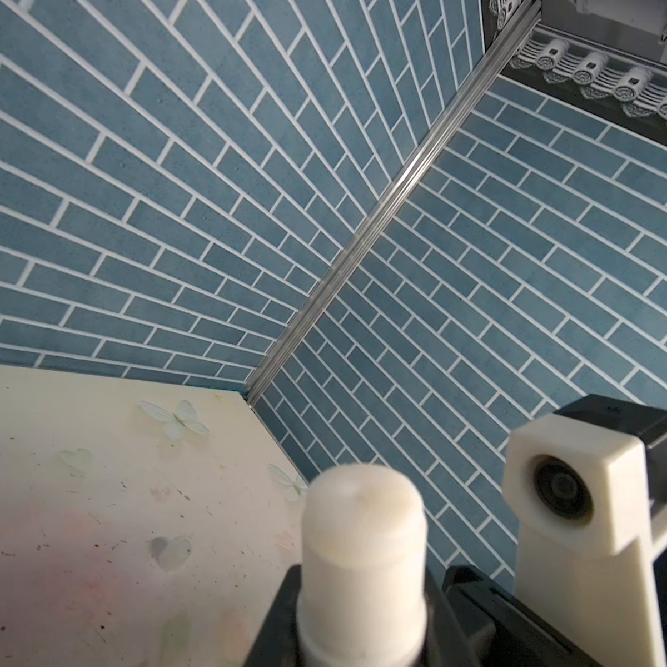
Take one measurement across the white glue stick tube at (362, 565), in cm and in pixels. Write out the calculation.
Physical size ~ 2.1 cm
Edges: (302, 565), (425, 566)
Apparent size = sqrt((425 - 302)**2 + (566 - 565)**2) = 123 px
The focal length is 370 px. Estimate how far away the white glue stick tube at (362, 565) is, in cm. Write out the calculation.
Depth = focal length * physical size / apparent size = 370 * 2.1 / 123 = 6.3 cm
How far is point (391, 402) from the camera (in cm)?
75.0
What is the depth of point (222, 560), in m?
0.467
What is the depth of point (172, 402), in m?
0.639
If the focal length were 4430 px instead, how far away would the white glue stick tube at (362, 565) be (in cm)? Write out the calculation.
Depth = focal length * physical size / apparent size = 4430 * 2.1 / 123 = 75.6 cm
